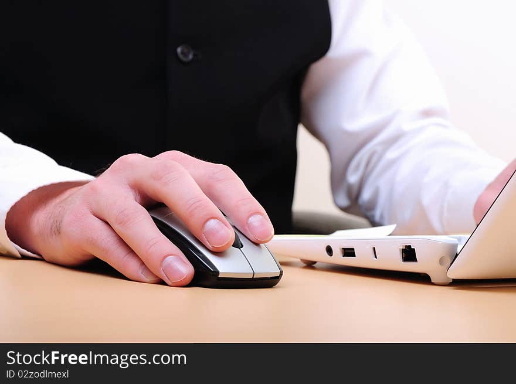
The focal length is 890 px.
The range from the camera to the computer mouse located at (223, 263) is fifty-four centimetres.
